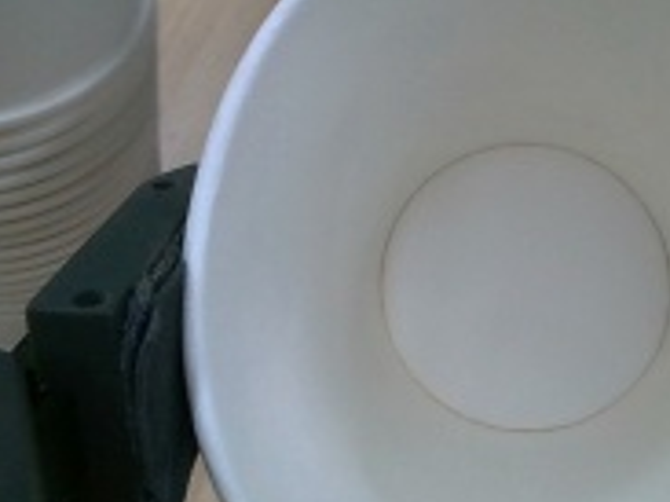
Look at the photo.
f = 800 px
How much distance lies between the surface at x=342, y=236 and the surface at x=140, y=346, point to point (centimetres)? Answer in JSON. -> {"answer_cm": 3.6}
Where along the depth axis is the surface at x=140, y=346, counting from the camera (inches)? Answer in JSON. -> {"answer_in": 2.9}
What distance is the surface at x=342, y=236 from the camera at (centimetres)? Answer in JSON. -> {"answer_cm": 10.3}
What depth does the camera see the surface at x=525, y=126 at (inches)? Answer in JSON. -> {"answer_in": 4.4}
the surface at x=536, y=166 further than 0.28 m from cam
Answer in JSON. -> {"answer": false}
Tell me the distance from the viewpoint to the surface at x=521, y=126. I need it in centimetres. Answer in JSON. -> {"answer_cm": 11.2}
